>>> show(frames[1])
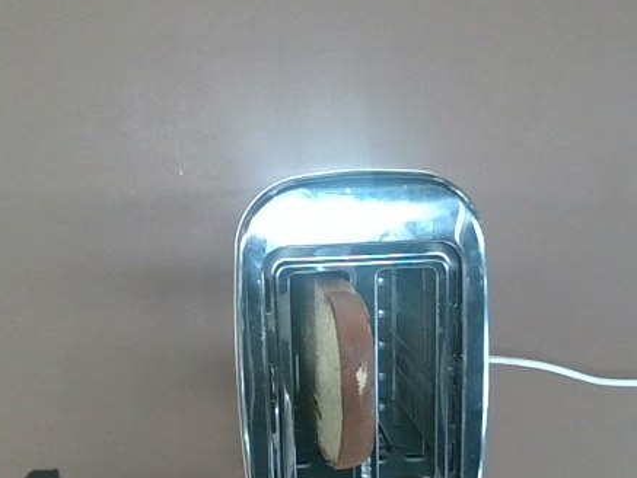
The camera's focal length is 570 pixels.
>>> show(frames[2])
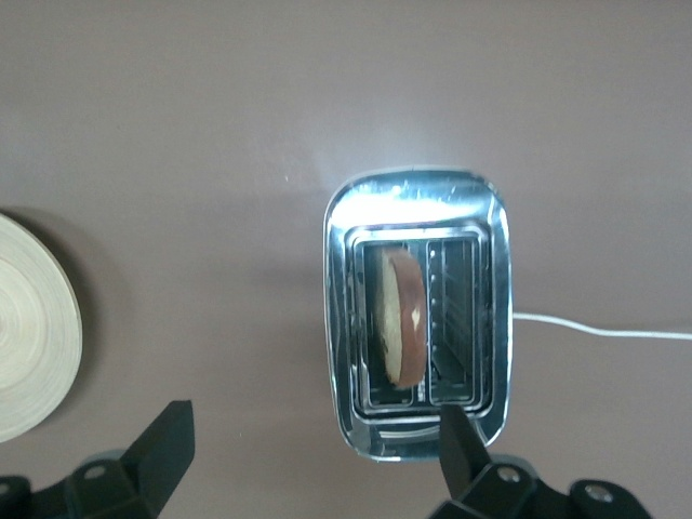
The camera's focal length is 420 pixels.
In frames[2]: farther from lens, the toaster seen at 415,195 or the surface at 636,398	The surface at 636,398
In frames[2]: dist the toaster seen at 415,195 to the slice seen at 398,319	10.1 cm
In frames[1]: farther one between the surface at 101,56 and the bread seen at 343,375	The surface at 101,56
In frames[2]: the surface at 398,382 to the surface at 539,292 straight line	29.7 cm
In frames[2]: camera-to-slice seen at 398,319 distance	29.9 cm
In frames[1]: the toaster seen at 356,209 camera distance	33.4 cm
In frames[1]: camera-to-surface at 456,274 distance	34.7 cm
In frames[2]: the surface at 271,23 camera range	49.2 cm
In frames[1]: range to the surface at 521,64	52.5 cm
